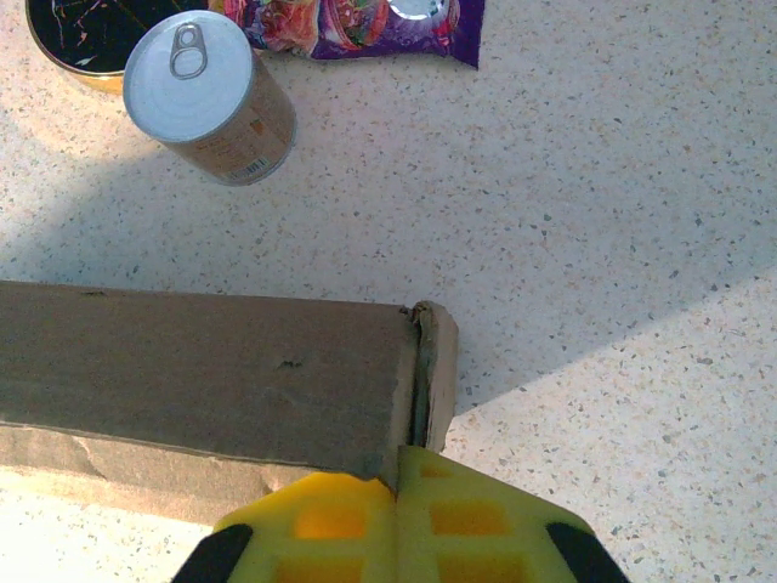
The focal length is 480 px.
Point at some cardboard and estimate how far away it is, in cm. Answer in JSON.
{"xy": [176, 406], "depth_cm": 8.3}
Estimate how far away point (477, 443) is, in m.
0.25
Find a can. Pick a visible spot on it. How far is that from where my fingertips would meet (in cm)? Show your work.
Where the fingertips would meet: pixel (397, 473), depth: about 9.3 cm
Can: pixel (200, 94), depth: about 24.7 cm
Forward = object depth - fingertip depth = 24.7 - 9.3 = 15.4 cm
Right of the fingertips: about -10.0 cm
Down from the fingertips: about -14.0 cm
Straight-line distance = sqrt(forward^2 + right^2 + down^2) = sqrt(15.4^2 + (-10.0)^2 + (-14.0)^2) = 23.1 cm
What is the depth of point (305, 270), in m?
0.28
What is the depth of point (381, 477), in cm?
7.5
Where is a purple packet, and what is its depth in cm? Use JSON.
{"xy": [319, 29], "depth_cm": 28.5}
